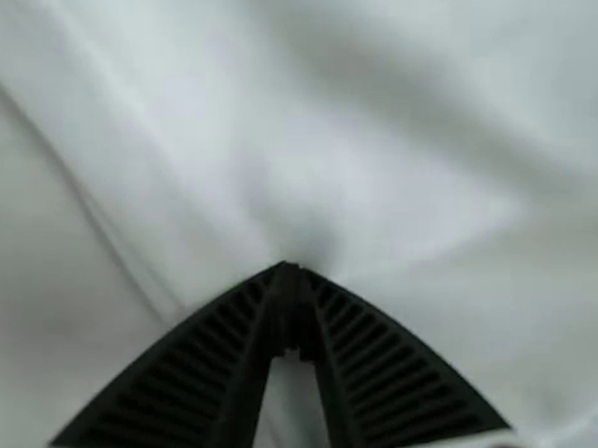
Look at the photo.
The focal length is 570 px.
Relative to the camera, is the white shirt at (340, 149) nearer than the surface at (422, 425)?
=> no
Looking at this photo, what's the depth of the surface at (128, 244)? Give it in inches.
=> 5.7 in
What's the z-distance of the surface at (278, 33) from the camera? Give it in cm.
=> 13.7 cm
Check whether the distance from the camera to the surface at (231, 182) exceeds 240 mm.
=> no
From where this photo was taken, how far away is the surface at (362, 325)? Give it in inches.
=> 5.0 in
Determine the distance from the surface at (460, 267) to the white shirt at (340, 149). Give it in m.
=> 0.046 m
